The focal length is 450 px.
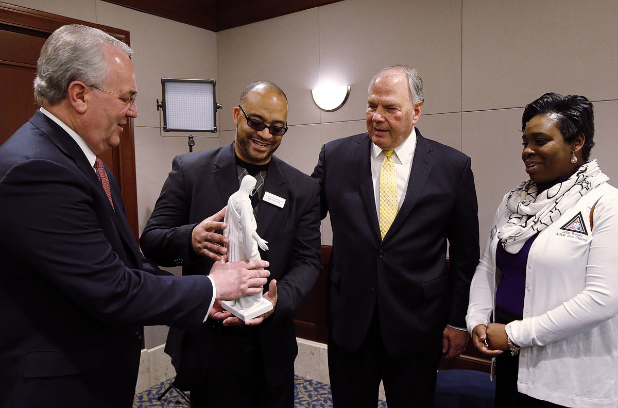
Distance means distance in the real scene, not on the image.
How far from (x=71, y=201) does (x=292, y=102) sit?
3.02 metres

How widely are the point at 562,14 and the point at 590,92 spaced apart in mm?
509

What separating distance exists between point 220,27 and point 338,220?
9.85ft

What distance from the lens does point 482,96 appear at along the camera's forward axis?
3.06 metres

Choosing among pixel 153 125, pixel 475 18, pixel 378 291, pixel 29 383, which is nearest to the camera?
pixel 29 383

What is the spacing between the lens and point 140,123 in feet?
12.3

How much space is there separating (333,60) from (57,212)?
2981 millimetres

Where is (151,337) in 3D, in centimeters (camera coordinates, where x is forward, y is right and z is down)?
(381, -133, 112)

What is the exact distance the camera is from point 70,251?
45.9 inches

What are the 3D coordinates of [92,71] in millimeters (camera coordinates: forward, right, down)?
(1312, -627, -383)

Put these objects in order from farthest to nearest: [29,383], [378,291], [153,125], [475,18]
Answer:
[153,125]
[475,18]
[378,291]
[29,383]

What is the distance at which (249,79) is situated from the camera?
424 cm

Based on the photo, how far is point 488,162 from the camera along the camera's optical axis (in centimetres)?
305

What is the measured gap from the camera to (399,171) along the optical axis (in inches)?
84.4

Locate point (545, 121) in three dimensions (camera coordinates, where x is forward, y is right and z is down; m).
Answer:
(1.76, 0.92, -0.32)

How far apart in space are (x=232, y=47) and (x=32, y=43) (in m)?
1.73

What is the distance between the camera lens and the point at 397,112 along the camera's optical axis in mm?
2084

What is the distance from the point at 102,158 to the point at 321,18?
82.6 inches

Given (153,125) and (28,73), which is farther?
(153,125)

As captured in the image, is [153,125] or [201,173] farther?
[153,125]

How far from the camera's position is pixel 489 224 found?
10.1 ft

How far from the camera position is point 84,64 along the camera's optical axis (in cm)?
130

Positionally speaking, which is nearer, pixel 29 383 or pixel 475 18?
pixel 29 383
